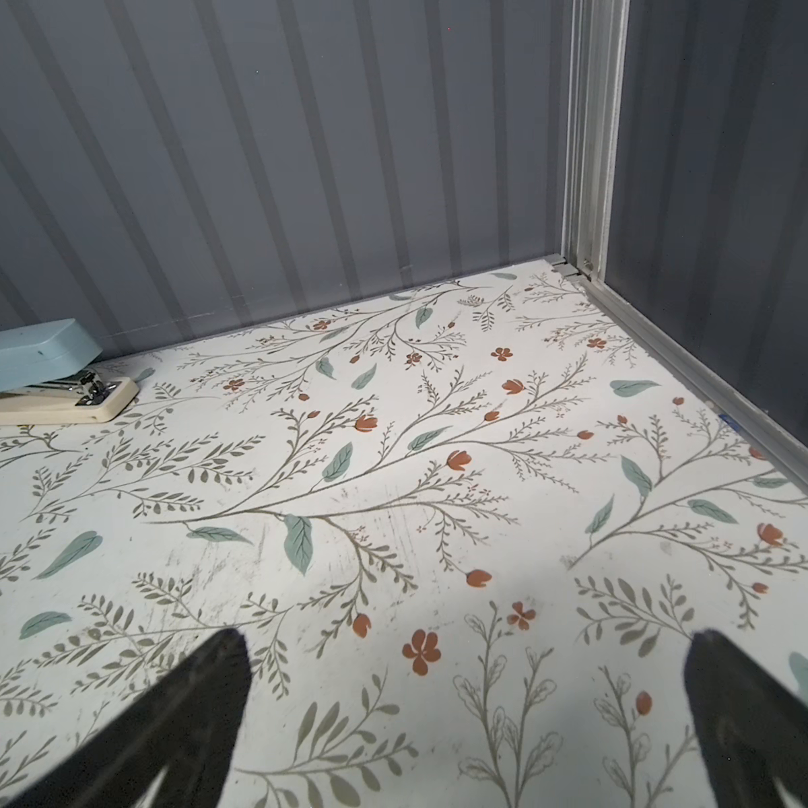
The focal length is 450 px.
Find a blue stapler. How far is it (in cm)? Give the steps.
Location: (9, 377)
Opposite edges: (17, 328), (21, 423)
Size in pixels = √((21 - 17)² + (423 - 328)²) = 95 px
Physical size ≈ 7.0 cm
Distance = focal length · physical size / size in pixels = 450 · 7.0 / 95 = 33.2 cm
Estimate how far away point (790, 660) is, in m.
0.182
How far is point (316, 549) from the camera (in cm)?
24.1
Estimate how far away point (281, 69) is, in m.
0.364
